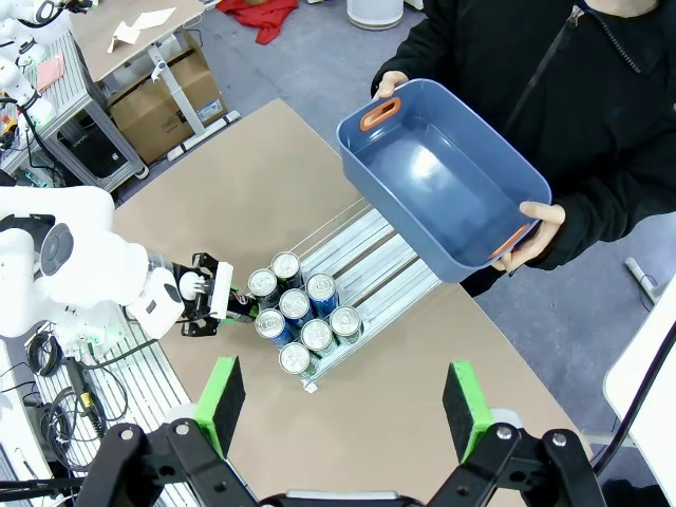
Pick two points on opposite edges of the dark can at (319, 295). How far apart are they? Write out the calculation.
True size ~ 4.6 cm
Edge pixels: (309, 299), (335, 290)
Size in pixels = sqrt((335 - 309)**2 + (299 - 290)**2) = 28 px
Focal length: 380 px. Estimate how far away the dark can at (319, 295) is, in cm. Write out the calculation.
Depth = focal length * true size / size in pixels = 380 * 4.6 / 28 = 62.4 cm
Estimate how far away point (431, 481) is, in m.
0.639
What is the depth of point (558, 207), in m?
0.455
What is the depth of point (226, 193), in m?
0.893
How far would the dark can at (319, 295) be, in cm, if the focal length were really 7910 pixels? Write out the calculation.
Depth = focal length * true size / size in pixels = 7910 * 4.6 / 28 = 1299.5 cm
